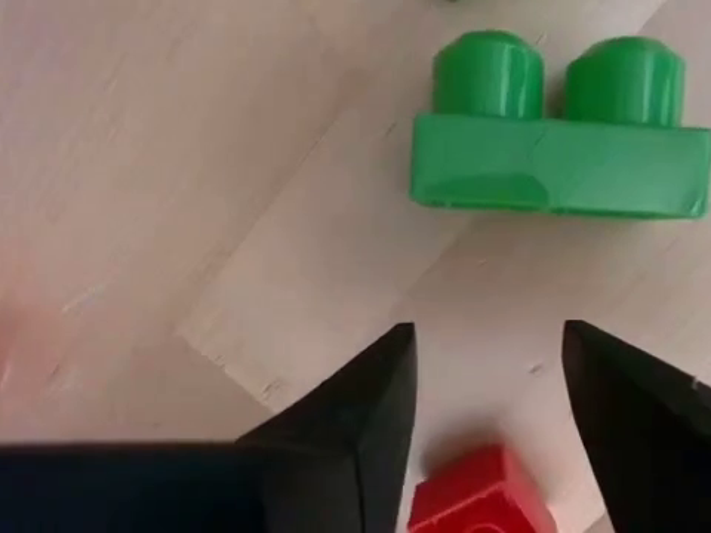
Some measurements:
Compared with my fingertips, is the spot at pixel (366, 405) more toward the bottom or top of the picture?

bottom

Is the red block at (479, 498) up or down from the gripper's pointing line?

down

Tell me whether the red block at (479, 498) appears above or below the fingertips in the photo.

below

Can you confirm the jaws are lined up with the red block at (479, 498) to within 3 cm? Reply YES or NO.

NO

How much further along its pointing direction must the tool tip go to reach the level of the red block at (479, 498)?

5 mm

